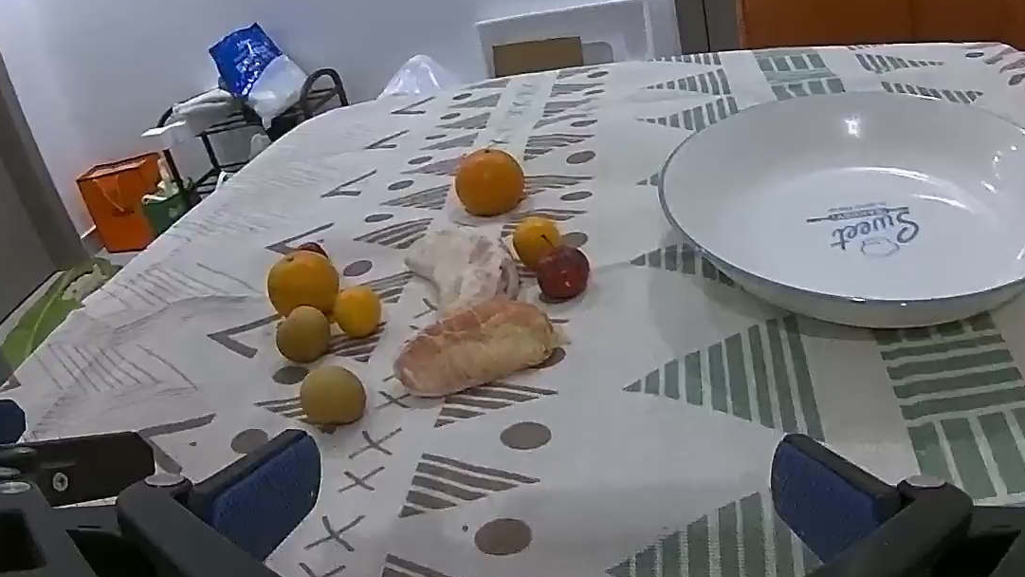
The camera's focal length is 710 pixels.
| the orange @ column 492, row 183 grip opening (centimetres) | 4.2 |
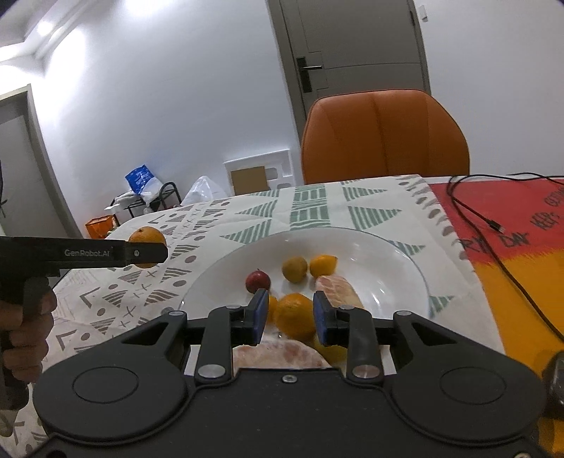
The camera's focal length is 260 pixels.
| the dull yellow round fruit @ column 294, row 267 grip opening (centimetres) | 2.5 |
